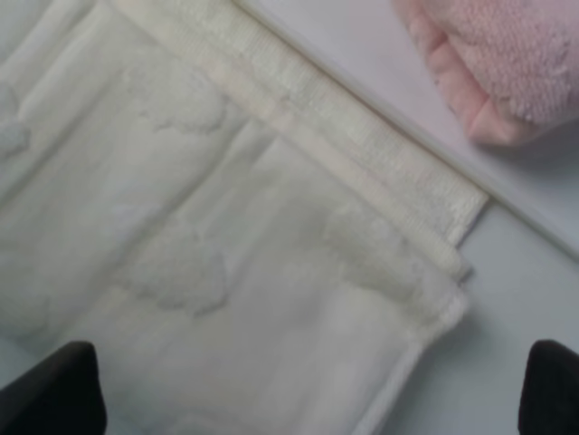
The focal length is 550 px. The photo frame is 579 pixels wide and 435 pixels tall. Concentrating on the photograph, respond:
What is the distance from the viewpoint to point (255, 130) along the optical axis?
0.191 meters

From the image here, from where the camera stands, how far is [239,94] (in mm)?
205

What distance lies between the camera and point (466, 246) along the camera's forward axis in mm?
215

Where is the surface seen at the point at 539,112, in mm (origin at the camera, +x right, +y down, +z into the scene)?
(83, -35, 186)

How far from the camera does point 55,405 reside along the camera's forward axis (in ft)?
0.326

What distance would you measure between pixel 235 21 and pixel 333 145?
0.196 feet

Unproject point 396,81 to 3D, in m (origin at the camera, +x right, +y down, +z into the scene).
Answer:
(0.041, -0.054, 0.217)

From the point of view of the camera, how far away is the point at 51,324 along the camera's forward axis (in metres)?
0.174

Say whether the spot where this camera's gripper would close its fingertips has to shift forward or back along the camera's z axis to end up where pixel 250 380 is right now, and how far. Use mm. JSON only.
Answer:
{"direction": "forward", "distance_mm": 62}

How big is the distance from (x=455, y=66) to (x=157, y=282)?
0.131 m

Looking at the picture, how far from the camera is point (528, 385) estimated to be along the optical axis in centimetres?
11.5

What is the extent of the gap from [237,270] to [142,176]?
4.5 cm

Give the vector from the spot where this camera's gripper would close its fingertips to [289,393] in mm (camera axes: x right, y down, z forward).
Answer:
(-3, 28, 62)

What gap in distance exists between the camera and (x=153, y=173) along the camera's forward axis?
0.186m

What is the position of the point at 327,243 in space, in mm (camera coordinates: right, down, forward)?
(12, 8, 190)

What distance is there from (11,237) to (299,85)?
114 mm

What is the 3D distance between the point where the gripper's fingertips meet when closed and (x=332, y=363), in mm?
69

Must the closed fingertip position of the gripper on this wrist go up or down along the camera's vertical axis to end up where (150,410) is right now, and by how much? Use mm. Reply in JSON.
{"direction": "down", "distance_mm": 31}

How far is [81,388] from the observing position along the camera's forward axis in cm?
10.9

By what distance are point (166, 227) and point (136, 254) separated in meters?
0.013

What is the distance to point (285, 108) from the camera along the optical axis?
209 mm

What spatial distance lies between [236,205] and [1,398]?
4.18 inches
